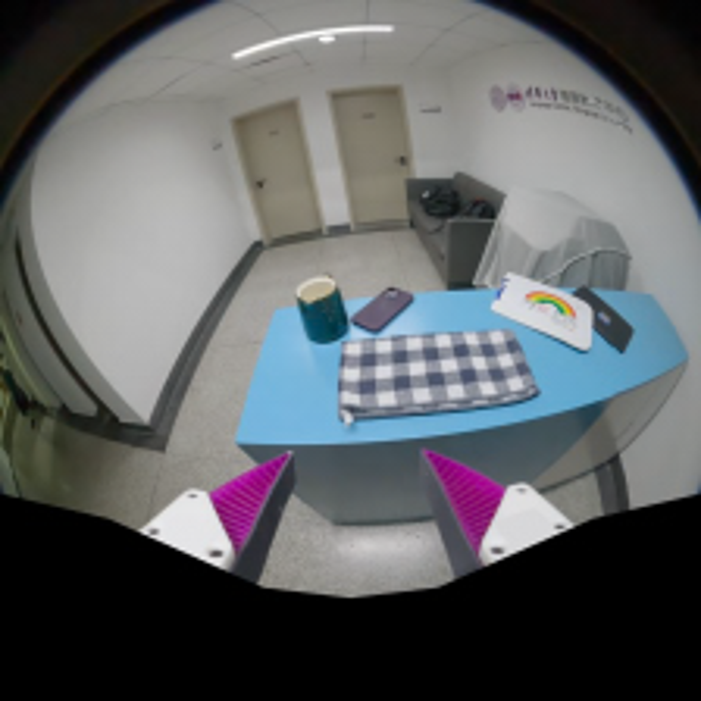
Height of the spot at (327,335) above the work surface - 2.0 centimeters
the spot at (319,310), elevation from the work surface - 8.4 centimeters
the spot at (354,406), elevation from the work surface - 1.8 centimeters
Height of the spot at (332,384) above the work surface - 0.0 centimeters
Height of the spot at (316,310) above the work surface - 8.5 centimeters
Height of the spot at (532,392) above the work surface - 2.0 centimeters
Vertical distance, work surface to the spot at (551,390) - 0.0 centimeters
